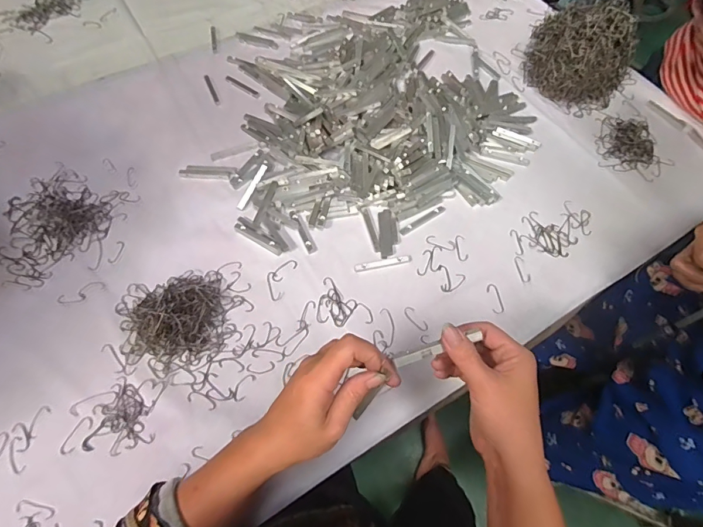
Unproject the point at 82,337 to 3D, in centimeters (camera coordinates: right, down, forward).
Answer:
(-33.7, 9.4, 55.9)

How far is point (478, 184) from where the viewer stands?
2.049 ft

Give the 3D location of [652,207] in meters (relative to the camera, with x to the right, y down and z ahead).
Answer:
(0.464, -0.086, 0.610)

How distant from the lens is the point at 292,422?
0.323 meters

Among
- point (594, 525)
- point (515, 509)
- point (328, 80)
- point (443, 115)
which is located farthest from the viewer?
point (594, 525)

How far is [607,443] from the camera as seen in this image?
0.616 m

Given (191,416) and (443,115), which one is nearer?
(191,416)

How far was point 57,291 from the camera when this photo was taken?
592mm

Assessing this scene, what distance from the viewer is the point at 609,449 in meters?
0.617

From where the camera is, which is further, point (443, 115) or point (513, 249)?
point (443, 115)

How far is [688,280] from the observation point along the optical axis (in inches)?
17.73

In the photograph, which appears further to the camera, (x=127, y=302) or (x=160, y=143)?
(x=160, y=143)

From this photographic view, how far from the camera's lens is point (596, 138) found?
684 millimetres

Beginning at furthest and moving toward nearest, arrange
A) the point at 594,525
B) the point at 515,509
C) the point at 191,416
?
the point at 594,525, the point at 191,416, the point at 515,509

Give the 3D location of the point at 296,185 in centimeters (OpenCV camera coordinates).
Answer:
(-8.1, -11.7, 63.8)

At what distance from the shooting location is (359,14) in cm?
85.3

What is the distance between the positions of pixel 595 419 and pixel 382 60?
709 mm

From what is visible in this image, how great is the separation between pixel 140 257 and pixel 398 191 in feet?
1.243

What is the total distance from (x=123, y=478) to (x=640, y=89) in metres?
0.985

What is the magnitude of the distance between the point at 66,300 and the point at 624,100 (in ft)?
3.099

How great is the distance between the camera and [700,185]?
621 millimetres

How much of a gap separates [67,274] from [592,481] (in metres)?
0.852

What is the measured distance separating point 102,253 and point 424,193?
1.526 feet
